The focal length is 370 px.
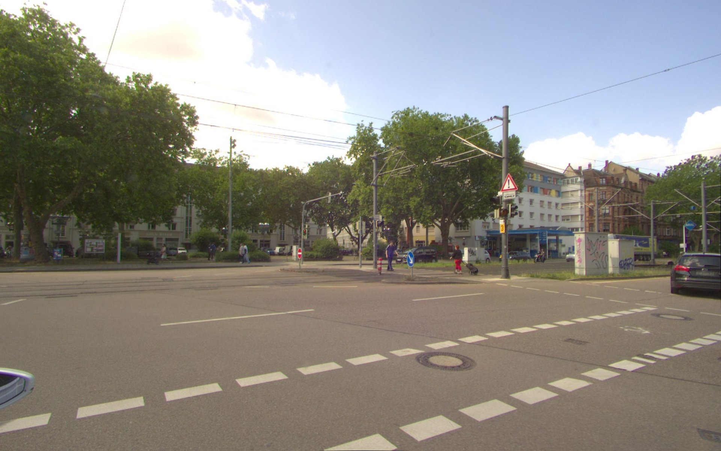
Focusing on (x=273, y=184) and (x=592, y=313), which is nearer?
(x=592, y=313)

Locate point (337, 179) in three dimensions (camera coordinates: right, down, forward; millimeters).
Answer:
(-4426, -9722, 70664)

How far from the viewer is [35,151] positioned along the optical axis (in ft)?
83.5

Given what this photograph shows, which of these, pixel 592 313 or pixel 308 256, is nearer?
pixel 592 313

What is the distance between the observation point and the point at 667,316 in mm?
8821

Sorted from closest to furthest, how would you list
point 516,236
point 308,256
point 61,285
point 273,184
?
1. point 61,285
2. point 308,256
3. point 273,184
4. point 516,236

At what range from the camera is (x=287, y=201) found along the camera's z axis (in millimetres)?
66052

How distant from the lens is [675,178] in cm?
7417

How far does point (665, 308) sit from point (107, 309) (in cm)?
1401

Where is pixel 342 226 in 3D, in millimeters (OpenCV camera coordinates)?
(-3375, -1052, 67180)

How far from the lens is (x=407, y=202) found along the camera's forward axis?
157ft

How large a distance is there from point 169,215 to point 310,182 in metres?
25.8

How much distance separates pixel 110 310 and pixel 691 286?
663 inches

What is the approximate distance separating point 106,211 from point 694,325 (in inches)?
1740

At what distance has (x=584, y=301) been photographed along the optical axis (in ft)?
35.4

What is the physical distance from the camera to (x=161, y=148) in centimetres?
3302

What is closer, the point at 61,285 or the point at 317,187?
the point at 61,285

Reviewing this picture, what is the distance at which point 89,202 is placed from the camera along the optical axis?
37.3 meters

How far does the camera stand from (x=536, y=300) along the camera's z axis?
10.9 meters

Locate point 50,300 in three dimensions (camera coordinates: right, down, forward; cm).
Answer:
(-770, 162, 916)

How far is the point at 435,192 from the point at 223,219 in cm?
4153

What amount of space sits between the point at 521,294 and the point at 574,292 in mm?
2307

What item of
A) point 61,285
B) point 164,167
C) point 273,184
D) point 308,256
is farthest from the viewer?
point 273,184
